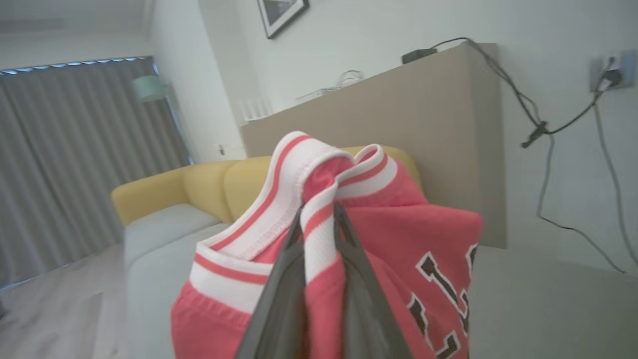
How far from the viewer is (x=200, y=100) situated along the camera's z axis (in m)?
1.991

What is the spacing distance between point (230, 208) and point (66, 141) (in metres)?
2.178

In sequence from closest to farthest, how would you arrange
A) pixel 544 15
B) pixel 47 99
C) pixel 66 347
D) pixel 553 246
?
pixel 544 15, pixel 553 246, pixel 66 347, pixel 47 99

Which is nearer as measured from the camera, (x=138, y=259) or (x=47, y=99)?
(x=138, y=259)

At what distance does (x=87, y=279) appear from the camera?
1.812 metres

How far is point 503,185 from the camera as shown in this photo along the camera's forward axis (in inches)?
28.11

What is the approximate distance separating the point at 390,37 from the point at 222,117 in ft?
4.224

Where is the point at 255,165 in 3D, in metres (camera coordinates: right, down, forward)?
(-0.298, -0.029, 1.173)

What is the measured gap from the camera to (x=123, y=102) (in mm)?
2549

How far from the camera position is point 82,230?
7.651 feet

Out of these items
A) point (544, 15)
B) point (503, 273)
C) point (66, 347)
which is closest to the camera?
point (503, 273)

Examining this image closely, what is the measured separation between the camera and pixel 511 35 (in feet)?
2.238

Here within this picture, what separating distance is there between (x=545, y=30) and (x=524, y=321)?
2.399 ft

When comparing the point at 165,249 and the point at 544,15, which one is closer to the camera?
the point at 544,15

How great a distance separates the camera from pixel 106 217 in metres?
2.458

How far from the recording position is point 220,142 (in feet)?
6.452

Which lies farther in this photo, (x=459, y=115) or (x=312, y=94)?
(x=312, y=94)

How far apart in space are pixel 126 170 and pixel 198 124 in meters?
1.111

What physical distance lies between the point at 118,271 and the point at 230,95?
63.69 inches

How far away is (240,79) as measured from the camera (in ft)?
5.428

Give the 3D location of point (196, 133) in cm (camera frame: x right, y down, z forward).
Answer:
(-117.5, -36.9, 236.3)

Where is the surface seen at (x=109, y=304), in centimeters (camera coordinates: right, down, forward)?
(-126.0, 80.8, 141.9)

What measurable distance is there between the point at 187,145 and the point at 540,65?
3.050 meters
